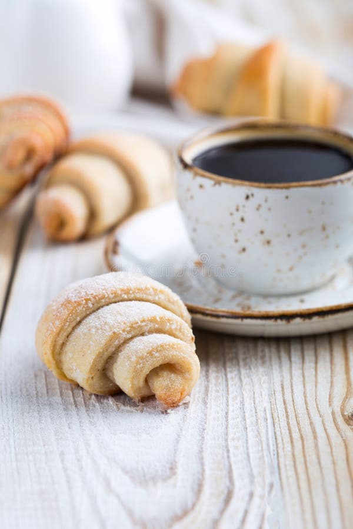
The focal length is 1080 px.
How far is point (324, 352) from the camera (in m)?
0.413
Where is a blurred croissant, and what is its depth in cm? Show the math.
Position in the image: (259, 85)
Edges: (180, 76), (339, 94)
Span in the image = √((339 − 180)² + (94 − 76)²) = 160 px
True span ≈ 8.3 cm
Distance = focal length × true span ÷ span in the image = 1080 × 8.3 ÷ 160 = 56.0 cm
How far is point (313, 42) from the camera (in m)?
0.648
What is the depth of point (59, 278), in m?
0.469
